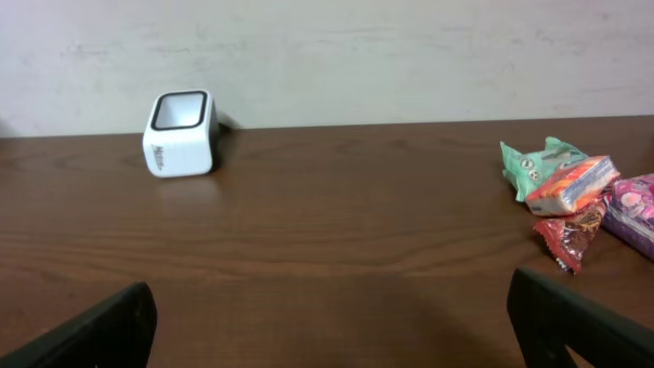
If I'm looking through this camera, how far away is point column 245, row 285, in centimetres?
32.0

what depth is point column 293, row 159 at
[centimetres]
51.8

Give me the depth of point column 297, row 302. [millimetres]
302

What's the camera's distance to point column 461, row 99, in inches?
23.1

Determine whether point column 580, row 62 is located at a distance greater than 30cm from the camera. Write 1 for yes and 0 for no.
1

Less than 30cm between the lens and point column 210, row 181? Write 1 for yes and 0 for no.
0

